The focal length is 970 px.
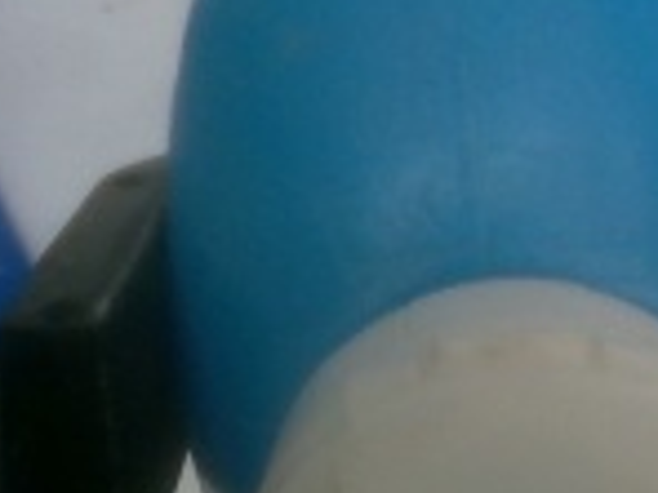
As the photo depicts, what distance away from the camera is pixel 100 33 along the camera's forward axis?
0.32 m

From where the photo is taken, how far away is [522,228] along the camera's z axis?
75mm

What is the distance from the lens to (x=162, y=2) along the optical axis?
31.2cm

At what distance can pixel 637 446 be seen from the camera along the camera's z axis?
5.6 cm

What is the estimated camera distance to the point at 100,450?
3.02 inches

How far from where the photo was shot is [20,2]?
1.033 feet

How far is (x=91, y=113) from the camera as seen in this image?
0.33m

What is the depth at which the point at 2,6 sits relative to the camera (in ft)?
1.04

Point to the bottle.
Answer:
[477,104]
